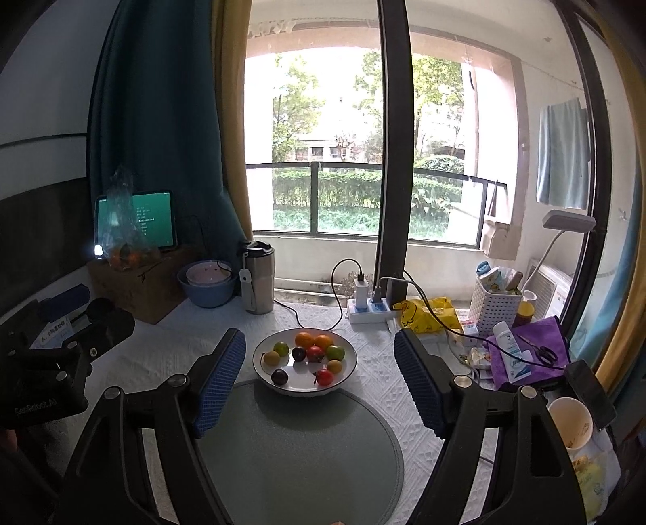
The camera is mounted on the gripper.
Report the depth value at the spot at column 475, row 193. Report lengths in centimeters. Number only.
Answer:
182.9
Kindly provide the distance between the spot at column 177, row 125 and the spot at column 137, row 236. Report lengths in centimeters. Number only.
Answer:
31.5
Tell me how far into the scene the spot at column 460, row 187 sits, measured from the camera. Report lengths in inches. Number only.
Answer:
72.6
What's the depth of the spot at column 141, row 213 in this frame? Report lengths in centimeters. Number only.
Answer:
54.1
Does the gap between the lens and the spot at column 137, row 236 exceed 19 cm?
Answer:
yes
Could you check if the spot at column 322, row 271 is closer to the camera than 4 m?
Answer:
yes
